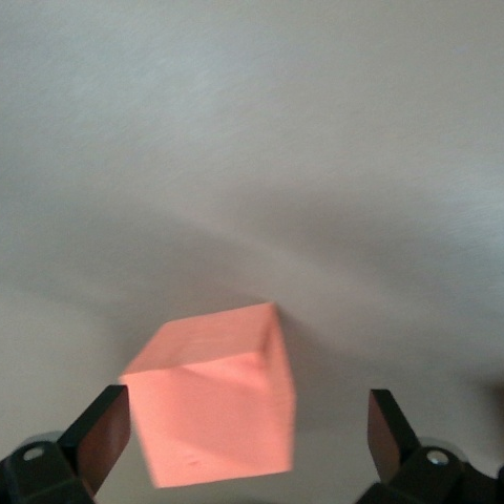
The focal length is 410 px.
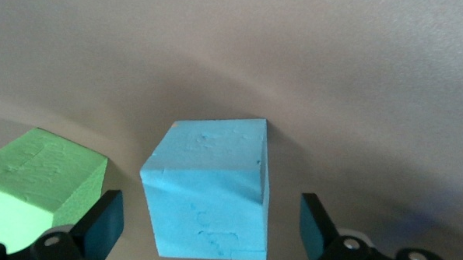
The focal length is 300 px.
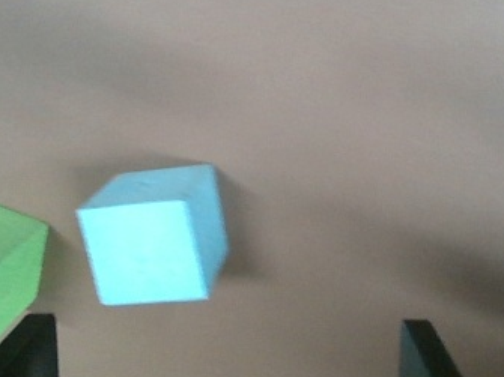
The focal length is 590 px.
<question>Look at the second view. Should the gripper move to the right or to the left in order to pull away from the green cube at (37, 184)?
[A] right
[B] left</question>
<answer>[A]</answer>
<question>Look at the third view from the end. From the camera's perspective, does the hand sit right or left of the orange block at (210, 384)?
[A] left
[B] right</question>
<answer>[B]</answer>
